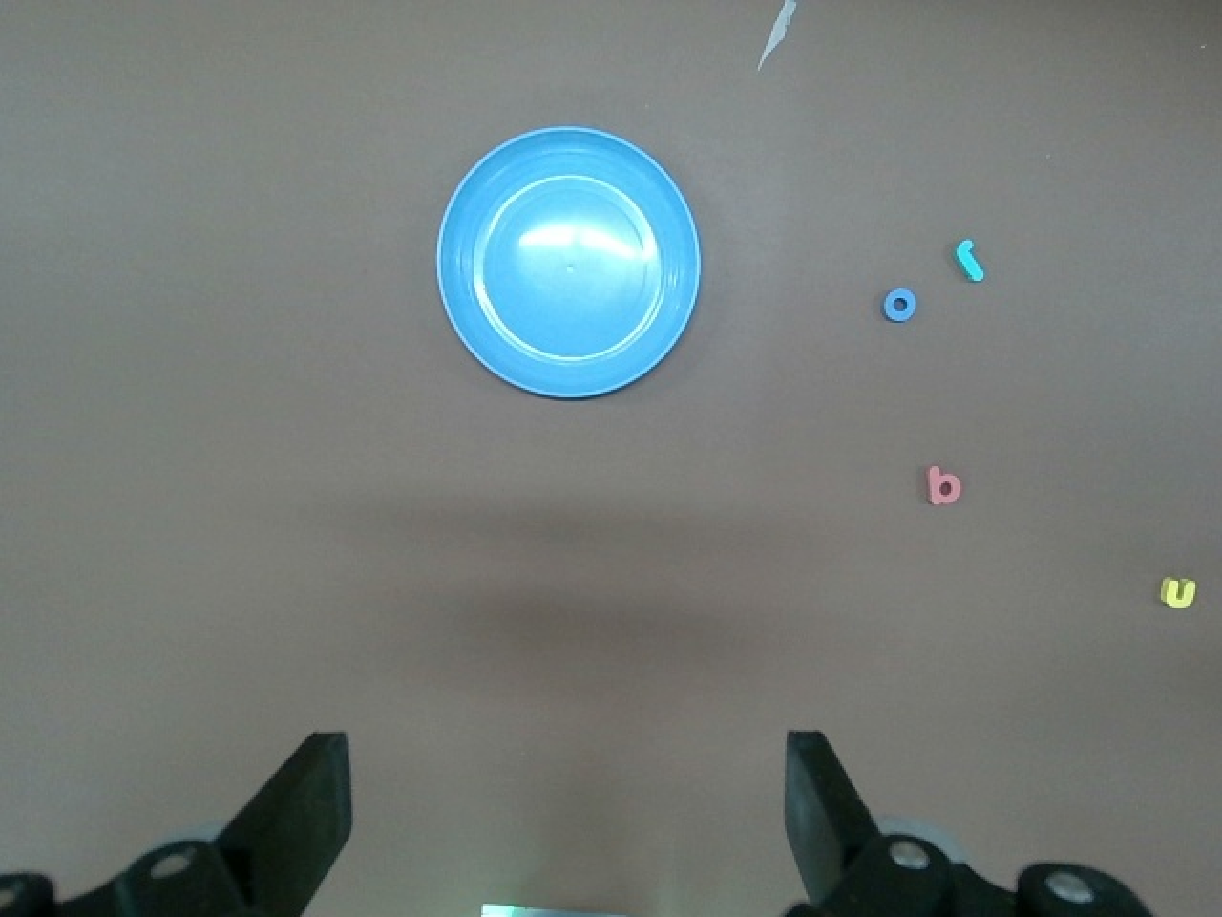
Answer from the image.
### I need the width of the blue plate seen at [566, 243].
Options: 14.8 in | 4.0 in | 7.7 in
7.7 in

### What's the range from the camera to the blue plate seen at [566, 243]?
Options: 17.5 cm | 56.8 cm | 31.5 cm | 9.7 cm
56.8 cm

